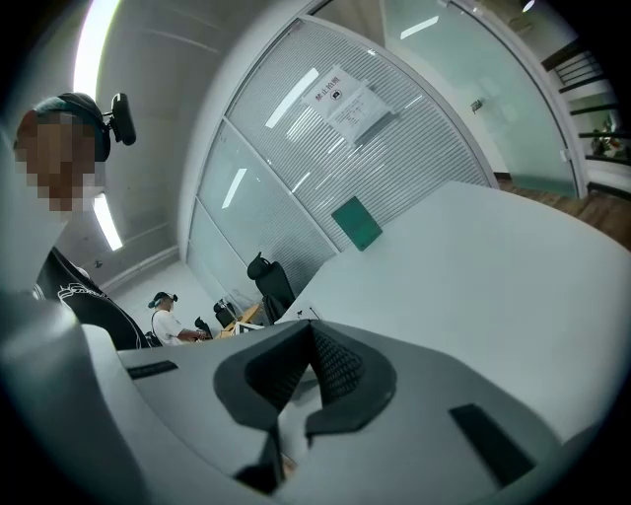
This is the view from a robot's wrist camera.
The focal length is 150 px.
(1) Camera-wise, the point at (451, 273) or the point at (293, 300), which is closer? Use a full sentence.
Solution: The nearer to the camera, of the point at (451, 273) and the point at (293, 300), is the point at (451, 273).
(2) I'm wondering how far the point at (293, 300) is from the point at (248, 123). Use a full sentence.
Solution: The Euclidean distance from the point at (248, 123) to the point at (293, 300) measures 1557mm.
(3) Depth to the point at (248, 123), please. Use a full sentence.
Solution: Seen from the camera, the point at (248, 123) lies at a depth of 1007mm.
(4) Distance of the point at (441, 218) from the lens? Use a full sentence.
Solution: The point at (441, 218) appears at a camera distance of 435mm.
(5) the point at (375, 254) vs the point at (245, 221), which is further away
Use a full sentence.
Solution: Of the point at (375, 254) and the point at (245, 221), the one with the larger depth is the point at (245, 221).
(6) Kindly provide the distance between the point at (375, 254) and the point at (245, 221). Use a full sentence.
Solution: The point at (245, 221) lies at a distance from the point at (375, 254) of about 1344mm.
